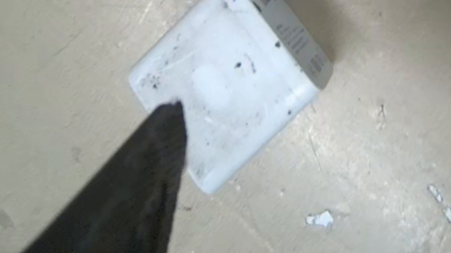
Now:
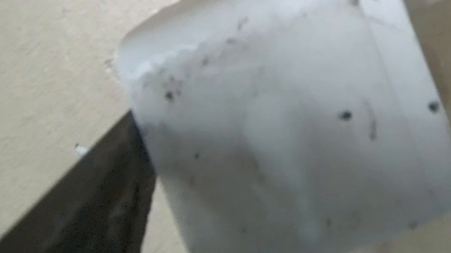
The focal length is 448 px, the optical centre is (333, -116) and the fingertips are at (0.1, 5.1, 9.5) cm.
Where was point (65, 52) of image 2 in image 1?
[117, 96]
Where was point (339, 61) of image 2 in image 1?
[227, 38]
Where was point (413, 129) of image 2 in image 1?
[271, 60]
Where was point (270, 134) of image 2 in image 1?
[206, 88]
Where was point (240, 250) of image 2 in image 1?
[209, 155]
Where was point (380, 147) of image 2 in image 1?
[259, 75]
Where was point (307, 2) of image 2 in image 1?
[204, 15]
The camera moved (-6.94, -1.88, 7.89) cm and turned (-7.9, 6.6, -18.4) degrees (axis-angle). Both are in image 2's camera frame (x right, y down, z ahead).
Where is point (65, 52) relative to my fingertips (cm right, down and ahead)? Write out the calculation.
Match in image 1: (117, 96)
Lens distortion: small, but non-square pixels can throw off triangulation
Estimated depth ≈ 12.0 cm
Right of the camera ≈ -7.2 cm
Down from the camera ≈ 4.2 cm
Offset = (right, down, depth) - fingertips = (-7.2, 4.2, 12.0) - (0.1, 5.1, 9.5) = (-7.3, -0.9, 2.5) cm
Between the fingers? no
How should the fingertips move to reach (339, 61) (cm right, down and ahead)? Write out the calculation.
Match in image 1: (227, 38)
Lens distortion: small
Without the rotation = (227, 38) rotated by (7.9, -6.6, 18.4) degrees = (141, -72)
Parallax in x = 141 - 339 = -198 px
Pixels from centre = 141 - 333 = -192 px
Depth = (focal length · move right - pixels from centre · move ahead) / parallax = (448 · (-6.94) - (-192) · 7.89) / (-198) = (-3109.12 - (-1514.88)) / (-198) = -1594.24 / (-198) = 8.1 cm
Right of the camera ≈ 0.1 cm
Down from the camera ≈ 3.0 cm
Offset = (right, down, depth) - fingertips = (0.1, 3.0, 8.1) - (0.1, 5.1, 9.5) = (0.0, -2.1, -1.4) cm
Between the fingers? no
